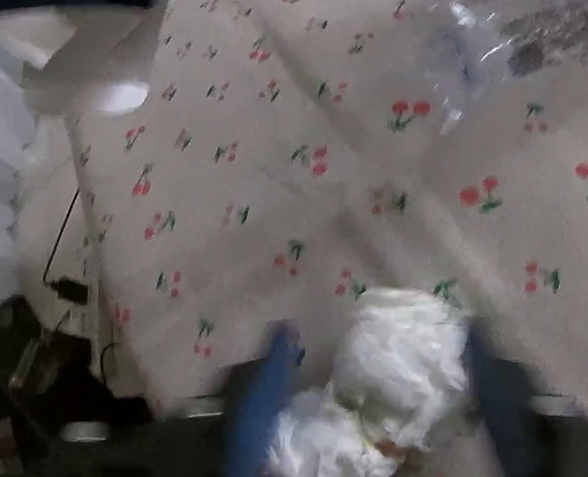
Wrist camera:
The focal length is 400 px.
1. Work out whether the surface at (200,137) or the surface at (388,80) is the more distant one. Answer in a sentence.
Depth comparison of the surface at (200,137) and the surface at (388,80): the farther is the surface at (200,137).
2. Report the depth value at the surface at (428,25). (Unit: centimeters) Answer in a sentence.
The surface at (428,25) is at a depth of 15.5 centimeters.
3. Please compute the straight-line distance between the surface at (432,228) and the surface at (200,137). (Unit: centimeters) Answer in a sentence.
The distance from the surface at (432,228) to the surface at (200,137) is 11.3 centimeters.
